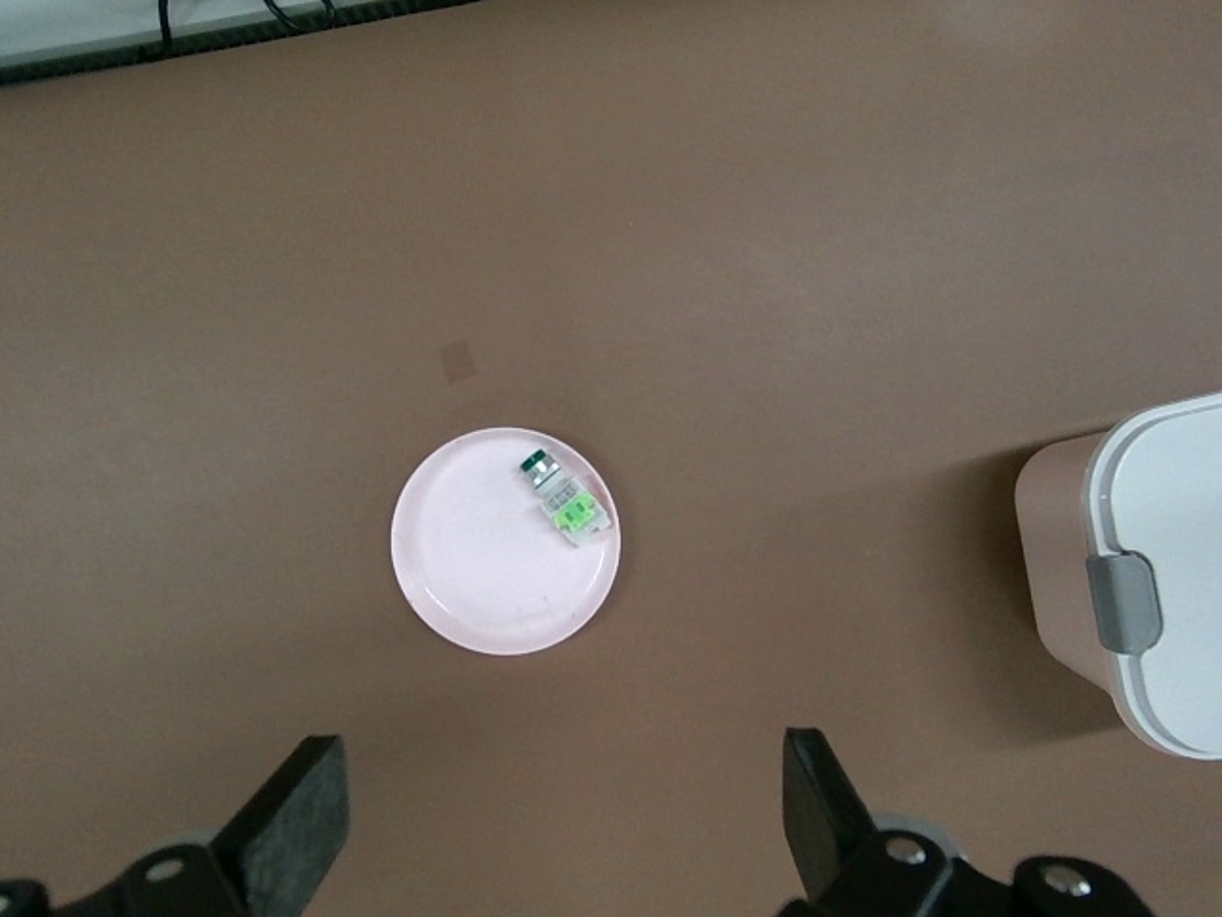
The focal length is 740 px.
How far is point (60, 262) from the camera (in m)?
0.588
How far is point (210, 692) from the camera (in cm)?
60.8
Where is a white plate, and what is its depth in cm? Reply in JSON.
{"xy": [489, 574], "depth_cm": 61.3}
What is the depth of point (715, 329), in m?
0.613
